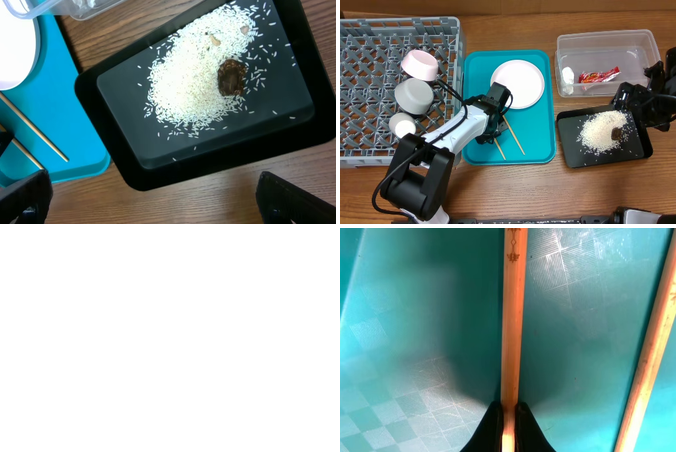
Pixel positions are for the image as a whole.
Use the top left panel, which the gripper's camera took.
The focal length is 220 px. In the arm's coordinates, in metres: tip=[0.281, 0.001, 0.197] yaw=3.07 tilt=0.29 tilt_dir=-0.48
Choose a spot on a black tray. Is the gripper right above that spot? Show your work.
Black tray: at (334, 117)
Where the gripper would land: (194, 84)
Offset right in the picture ≈ 0.149 m
Offset up in the picture ≈ -0.019 m
Picture right, in the arm's axes = (cos(yaw), sin(yaw)) = (cos(3.07), sin(3.07)) = (-0.997, 0.072)
Picture up, in the arm's axes = (-sin(yaw), cos(yaw)) = (-0.072, -0.997)
Move = offset right × picture right + offset up × picture up = 0.149 × (-0.997, 0.072) + (-0.019) × (-0.072, -0.997) = (-0.147, 0.030) m
New position = tip + move = (0.281, 0.001) + (-0.147, 0.030) = (0.134, 0.031) m
Length of the move = √((-0.147)² + 0.030²) = 0.150 m
Lined up (within 0.02 m)? 0.150 ≥ 0.02, so no
